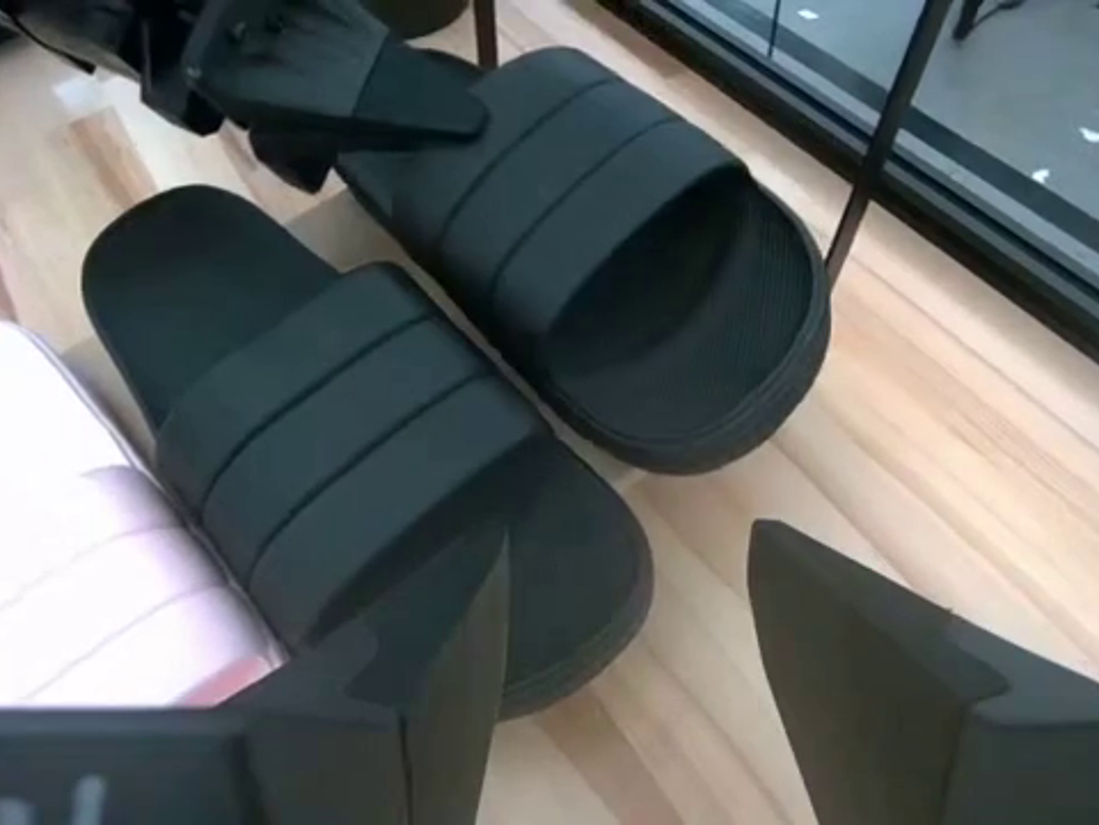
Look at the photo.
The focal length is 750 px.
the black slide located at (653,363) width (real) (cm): 9
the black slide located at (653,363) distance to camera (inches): 9
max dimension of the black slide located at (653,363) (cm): 12
